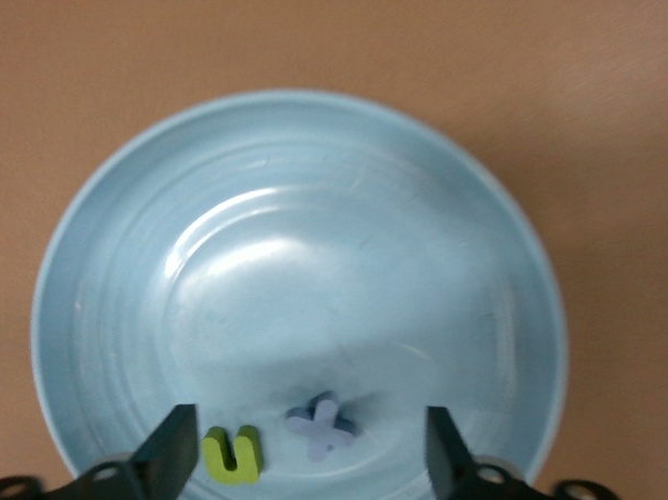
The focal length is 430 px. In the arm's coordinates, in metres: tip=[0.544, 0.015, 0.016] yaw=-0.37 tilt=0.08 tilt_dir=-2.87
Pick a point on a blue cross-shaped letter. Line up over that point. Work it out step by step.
Blue cross-shaped letter: pixel (318, 422)
Going straight down, the gripper lands at: (316, 412)
Gap right in the image ≈ 0.000 m
Gap up in the image ≈ -0.005 m
Image right, in the arm's axes = (cos(yaw), sin(yaw)) = (cos(-0.37), sin(-0.37)) = (0.932, -0.362)
Image up, in the arm's axes = (-sin(yaw), cos(yaw)) = (0.362, 0.932)
Move = gap right × image right + gap up × image up = 0.000 × (0.932, -0.362) + (-0.005) × (0.362, 0.932) = (-0.002, -0.005) m
New position = tip + move = (0.544, 0.015) + (-0.002, -0.005) = (0.542, 0.010) m
Length of the move = √((-0.002)² + (-0.005)²) = 0.005 m
Lined up before the move (within 0.02 m)? 0.005 < 0.02, so yes
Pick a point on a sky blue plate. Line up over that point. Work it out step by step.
Sky blue plate: pixel (283, 247)
Going straight down, the gripper lands at: (316, 412)
Gap right in the image ≈ -0.011 m
Gap up in the image ≈ 0.071 m
Image right, in the arm's axes = (cos(yaw), sin(yaw)) = (cos(-0.37), sin(-0.37)) = (0.932, -0.362)
Image up, in the arm's axes = (-sin(yaw), cos(yaw)) = (0.362, 0.932)
Move = gap right × image right + gap up × image up = -0.011 × (0.932, -0.362) + 0.071 × (0.362, 0.932) = (0.015, 0.070) m
New position = tip + move = (0.544, 0.015) + (0.015, 0.070) = (0.559, 0.085) m
Length of the move = √(0.015² + 0.070²) = 0.072 m
Lined up before the move (within 0.02 m)? 0.072 ≥ 0.02, so no
